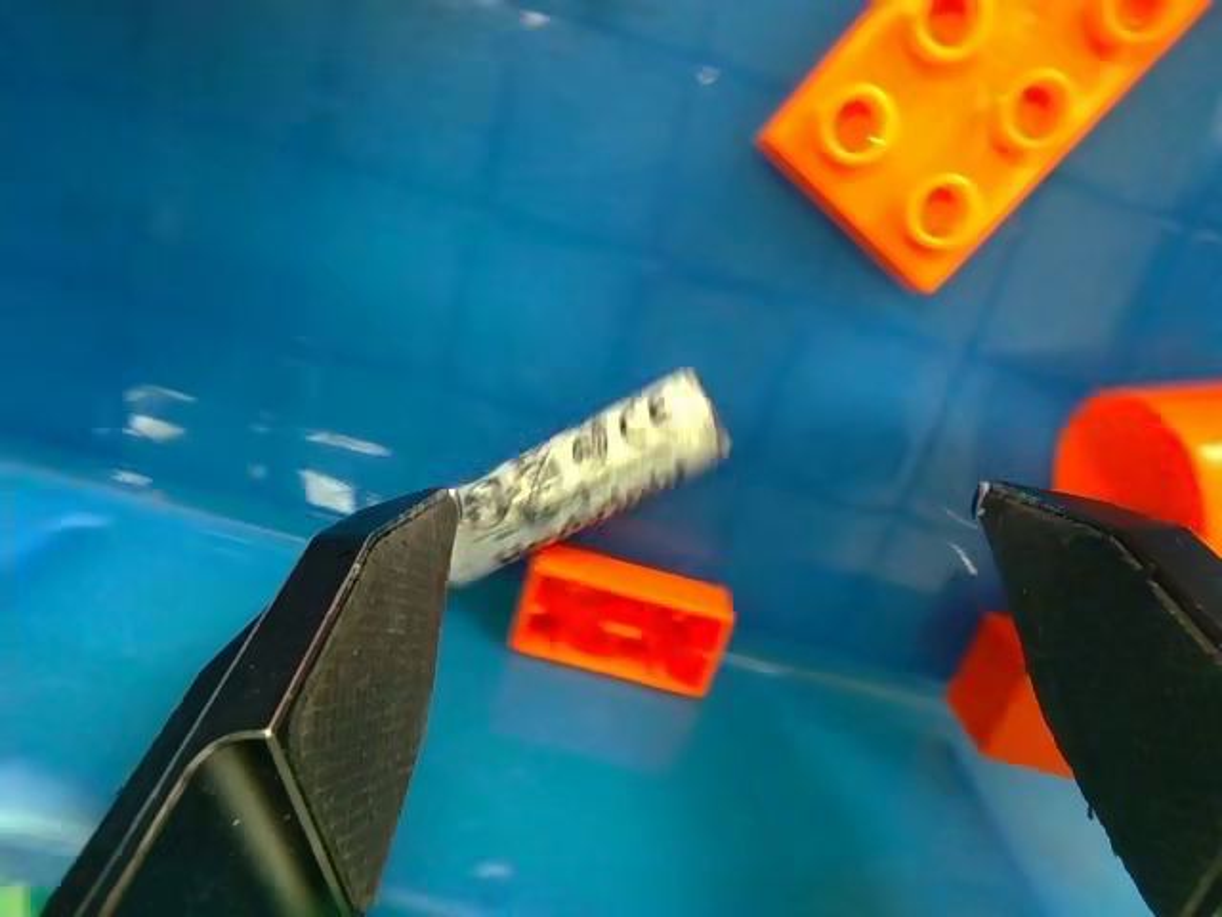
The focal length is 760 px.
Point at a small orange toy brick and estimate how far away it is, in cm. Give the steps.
Location: (621, 621)
Edges: (521, 593), (724, 647)
Apparent size = √((724 - 521)² + (647 - 593)²) = 210 px
True size ≈ 3.4 cm
Distance = focal length · true size / apparent size = 760 · 3.4 / 210 = 12.3 cm
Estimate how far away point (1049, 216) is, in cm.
10.9
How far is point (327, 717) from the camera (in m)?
0.062
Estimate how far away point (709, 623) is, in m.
0.123
